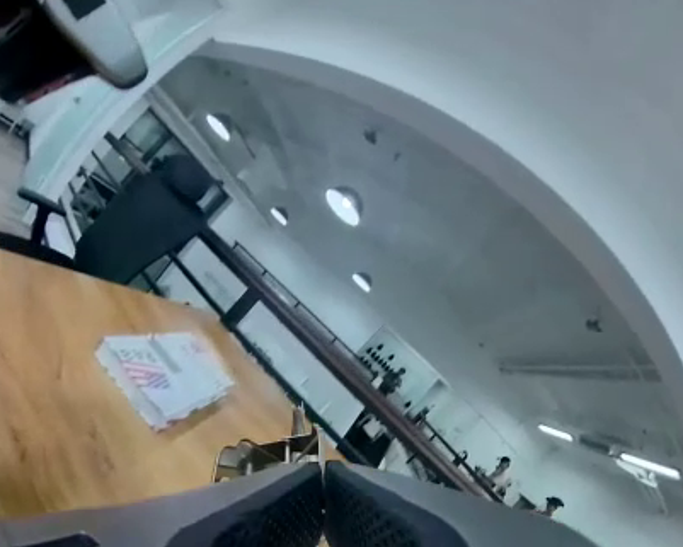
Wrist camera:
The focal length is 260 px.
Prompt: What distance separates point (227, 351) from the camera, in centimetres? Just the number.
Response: 74.4

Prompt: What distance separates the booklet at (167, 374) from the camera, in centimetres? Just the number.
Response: 35.4

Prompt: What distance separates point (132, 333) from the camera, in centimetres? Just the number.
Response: 41.3

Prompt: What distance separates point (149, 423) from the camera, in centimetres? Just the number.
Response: 27.1

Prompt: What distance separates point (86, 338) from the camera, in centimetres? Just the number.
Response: 29.8

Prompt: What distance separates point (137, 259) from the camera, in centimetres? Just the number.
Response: 90.5

